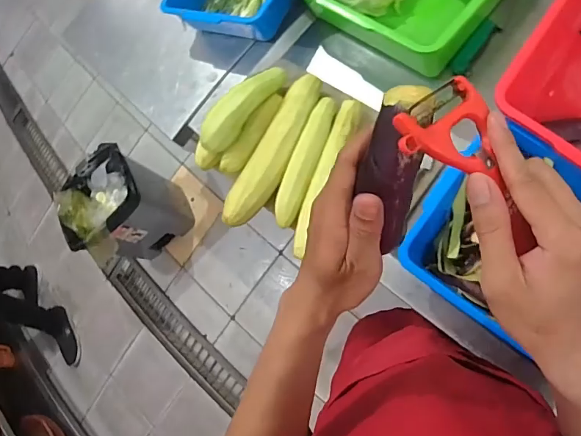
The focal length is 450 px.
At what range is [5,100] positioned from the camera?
8.715ft

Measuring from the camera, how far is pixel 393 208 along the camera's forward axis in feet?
0.913

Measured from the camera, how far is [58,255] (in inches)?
83.32

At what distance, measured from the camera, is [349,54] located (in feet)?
2.462

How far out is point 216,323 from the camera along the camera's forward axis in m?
1.667

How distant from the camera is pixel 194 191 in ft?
5.898

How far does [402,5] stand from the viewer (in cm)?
71.4

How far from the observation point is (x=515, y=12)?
0.668m

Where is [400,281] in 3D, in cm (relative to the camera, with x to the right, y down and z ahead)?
(14.9, 8.7, 60.1)

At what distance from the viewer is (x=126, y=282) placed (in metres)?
1.918
